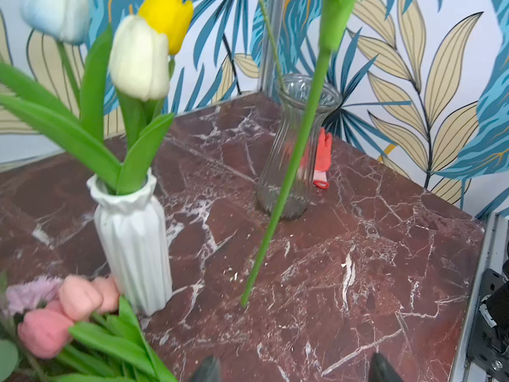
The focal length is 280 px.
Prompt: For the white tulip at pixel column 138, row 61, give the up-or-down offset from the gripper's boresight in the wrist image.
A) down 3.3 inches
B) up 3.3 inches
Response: B) up 3.3 inches

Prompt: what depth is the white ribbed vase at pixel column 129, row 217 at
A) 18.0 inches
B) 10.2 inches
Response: B) 10.2 inches

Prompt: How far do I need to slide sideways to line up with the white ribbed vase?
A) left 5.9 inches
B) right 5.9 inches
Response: A) left 5.9 inches

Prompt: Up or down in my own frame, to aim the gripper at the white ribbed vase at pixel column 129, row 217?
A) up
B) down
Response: B) down

